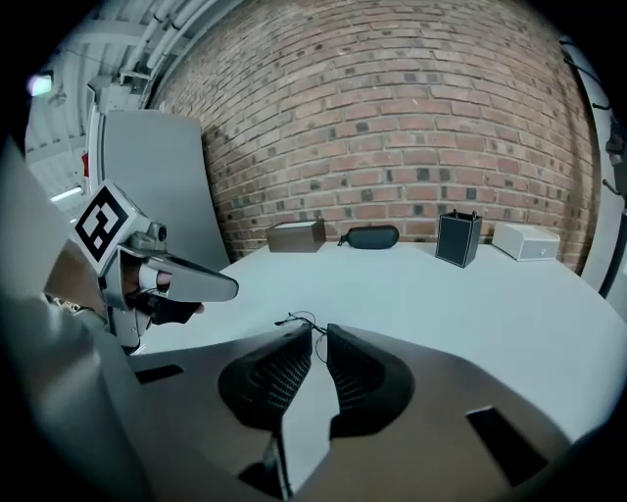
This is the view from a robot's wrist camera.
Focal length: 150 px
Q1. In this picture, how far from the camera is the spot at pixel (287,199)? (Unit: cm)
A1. roughly 60.0 centimetres

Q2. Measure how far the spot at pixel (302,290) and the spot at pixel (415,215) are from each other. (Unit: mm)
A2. roughly 450 millimetres

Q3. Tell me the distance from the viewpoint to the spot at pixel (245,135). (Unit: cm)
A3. roughly 54.3 centimetres

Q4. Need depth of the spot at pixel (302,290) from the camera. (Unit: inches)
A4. roughly 12.7 inches

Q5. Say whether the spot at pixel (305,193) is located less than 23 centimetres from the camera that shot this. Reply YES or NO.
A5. NO

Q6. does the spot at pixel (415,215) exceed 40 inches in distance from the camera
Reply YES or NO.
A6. NO

